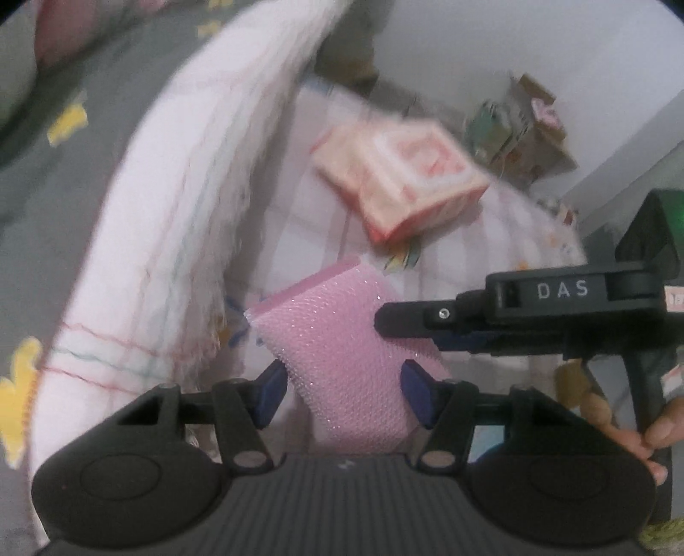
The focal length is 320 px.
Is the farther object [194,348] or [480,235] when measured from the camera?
[480,235]

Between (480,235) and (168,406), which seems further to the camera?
(480,235)

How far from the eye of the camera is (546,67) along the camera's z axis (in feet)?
3.793

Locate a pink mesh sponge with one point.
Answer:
(342, 342)

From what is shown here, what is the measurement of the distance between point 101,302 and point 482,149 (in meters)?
1.728

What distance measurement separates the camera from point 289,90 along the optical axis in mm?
284

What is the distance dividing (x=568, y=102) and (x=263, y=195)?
1901mm

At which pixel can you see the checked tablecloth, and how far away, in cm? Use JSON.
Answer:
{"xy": [308, 240], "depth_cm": 25.3}

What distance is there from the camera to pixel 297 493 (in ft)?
0.164

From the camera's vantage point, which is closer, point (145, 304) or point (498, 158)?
point (145, 304)

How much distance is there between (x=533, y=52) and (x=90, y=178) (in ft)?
6.282

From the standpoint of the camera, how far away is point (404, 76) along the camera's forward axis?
1423mm

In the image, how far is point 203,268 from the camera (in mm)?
156

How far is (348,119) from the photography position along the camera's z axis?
1.124 ft

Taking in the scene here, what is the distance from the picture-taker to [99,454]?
48mm

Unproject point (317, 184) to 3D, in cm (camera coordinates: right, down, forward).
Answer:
(-2.8, -9.9, 28.0)

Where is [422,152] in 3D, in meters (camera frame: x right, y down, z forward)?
(0.073, -0.139, 0.287)

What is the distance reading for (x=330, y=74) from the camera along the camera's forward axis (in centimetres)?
99.3

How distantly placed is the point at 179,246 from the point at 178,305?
3.1 centimetres
